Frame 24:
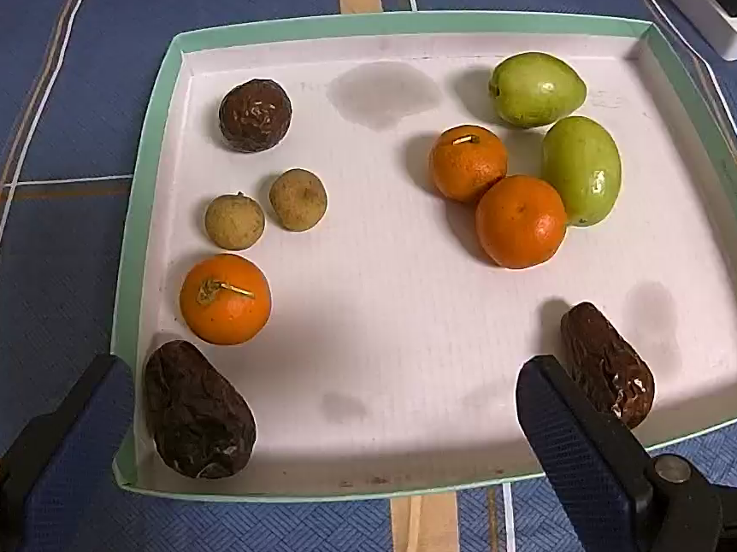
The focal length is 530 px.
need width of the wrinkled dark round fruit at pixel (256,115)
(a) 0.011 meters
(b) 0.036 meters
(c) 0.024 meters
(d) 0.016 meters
b
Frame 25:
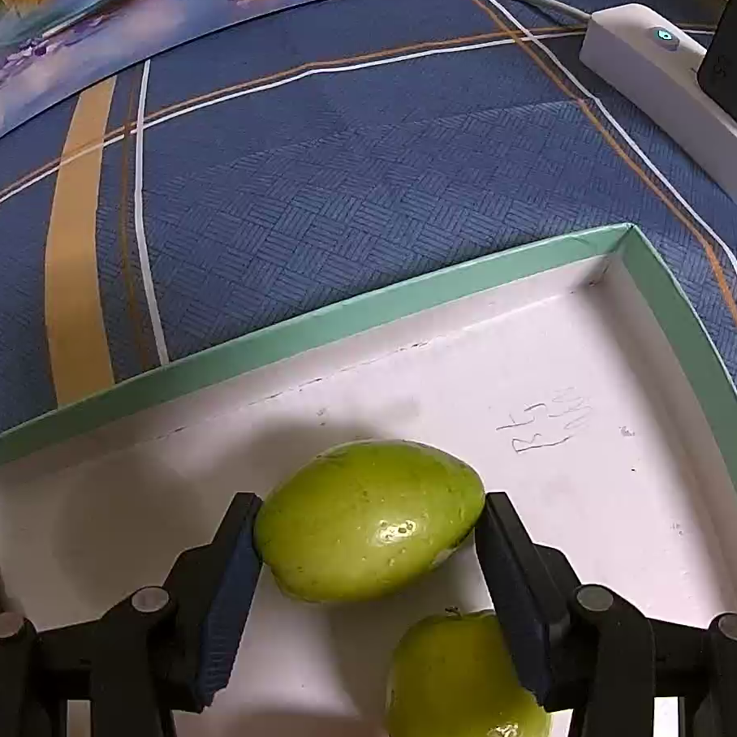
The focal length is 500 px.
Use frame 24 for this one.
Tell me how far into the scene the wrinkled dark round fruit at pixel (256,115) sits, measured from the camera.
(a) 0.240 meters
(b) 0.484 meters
a
